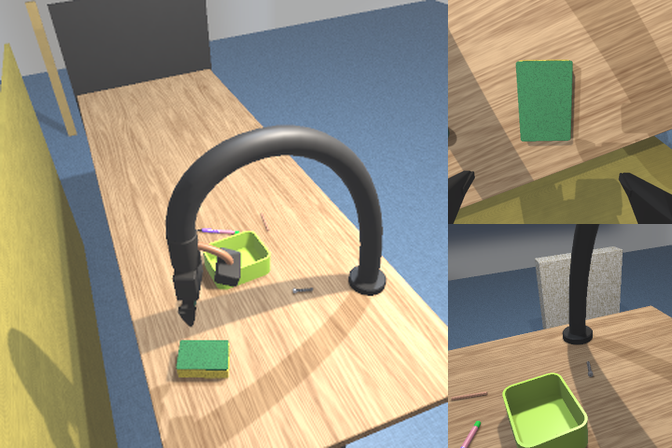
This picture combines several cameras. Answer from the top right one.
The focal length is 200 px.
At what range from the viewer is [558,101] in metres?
0.261

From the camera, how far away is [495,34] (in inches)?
10.42

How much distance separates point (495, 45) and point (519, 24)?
4.3 cm

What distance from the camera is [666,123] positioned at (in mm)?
323

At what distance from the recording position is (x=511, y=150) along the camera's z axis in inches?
12.45

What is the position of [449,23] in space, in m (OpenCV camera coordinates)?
(-0.146, -0.117, 0.256)

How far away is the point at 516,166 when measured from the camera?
0.326 m

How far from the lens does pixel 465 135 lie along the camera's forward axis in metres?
0.302

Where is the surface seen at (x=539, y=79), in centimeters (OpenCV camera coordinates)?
(-2.7, -4.2, 25.0)

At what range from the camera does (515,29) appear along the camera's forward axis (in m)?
0.265

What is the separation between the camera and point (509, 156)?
31.9cm

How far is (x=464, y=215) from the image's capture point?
67.2 centimetres

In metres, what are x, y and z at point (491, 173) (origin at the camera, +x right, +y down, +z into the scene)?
(-0.118, 0.105, 0.326)
